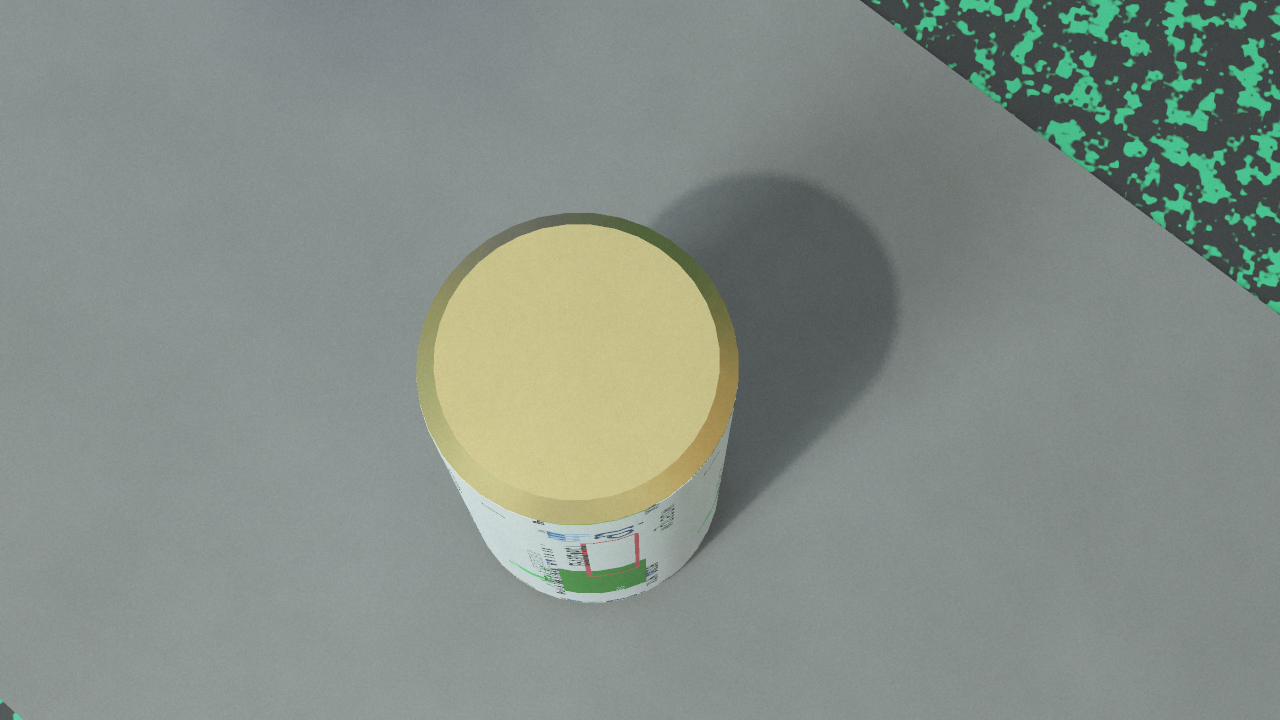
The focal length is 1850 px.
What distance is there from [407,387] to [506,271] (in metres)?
0.13

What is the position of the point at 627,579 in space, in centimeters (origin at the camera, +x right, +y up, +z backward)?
(-0.3, -5.3, -44.9)

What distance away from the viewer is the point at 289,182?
1.692 feet

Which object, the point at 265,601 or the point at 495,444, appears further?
the point at 265,601

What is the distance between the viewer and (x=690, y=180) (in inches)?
20.28

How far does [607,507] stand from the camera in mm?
369

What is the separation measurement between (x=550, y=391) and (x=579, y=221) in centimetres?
3.7

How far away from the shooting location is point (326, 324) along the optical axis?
50.5cm

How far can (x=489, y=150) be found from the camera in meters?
0.52

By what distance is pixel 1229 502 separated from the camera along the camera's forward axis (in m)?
0.49

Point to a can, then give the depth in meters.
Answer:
(582, 401), 0.373 meters

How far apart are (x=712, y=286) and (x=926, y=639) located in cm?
14.5

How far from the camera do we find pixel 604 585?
451mm

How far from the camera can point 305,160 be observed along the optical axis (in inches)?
20.37

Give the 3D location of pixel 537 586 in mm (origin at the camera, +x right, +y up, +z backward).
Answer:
(-26, -58, -472)

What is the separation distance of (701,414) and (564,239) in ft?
0.15

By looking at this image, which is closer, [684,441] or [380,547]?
[684,441]

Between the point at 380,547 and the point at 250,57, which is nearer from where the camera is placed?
the point at 380,547
